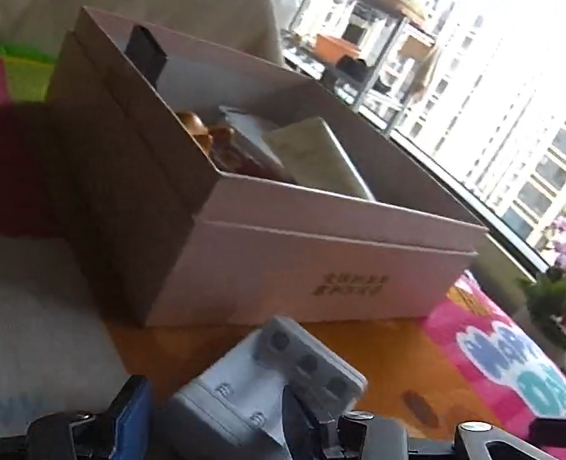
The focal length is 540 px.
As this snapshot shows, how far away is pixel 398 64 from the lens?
7.550 ft

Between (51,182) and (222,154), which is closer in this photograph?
(51,182)

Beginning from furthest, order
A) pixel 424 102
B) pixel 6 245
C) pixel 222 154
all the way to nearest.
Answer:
pixel 424 102 → pixel 222 154 → pixel 6 245

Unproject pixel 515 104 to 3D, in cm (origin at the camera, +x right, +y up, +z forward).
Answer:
(108.3, 58.5, 226.8)

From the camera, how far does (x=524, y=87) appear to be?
7.347 ft

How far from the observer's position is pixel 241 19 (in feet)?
1.52

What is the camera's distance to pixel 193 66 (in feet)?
1.14

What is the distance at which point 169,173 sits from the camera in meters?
0.18

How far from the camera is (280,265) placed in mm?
206

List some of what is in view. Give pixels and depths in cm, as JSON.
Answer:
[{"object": "battery holder", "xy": [256, 421], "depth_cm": 15.0}]

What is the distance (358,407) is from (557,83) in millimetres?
2400

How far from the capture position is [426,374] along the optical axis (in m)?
0.27

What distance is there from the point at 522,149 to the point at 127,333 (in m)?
2.41

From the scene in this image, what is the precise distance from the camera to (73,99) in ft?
0.87

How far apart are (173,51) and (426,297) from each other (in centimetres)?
21.9

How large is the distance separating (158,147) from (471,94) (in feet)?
8.08

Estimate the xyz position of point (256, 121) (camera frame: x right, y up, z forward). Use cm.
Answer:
(-1.8, 7.8, 38.1)

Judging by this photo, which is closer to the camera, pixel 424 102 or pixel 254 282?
pixel 254 282
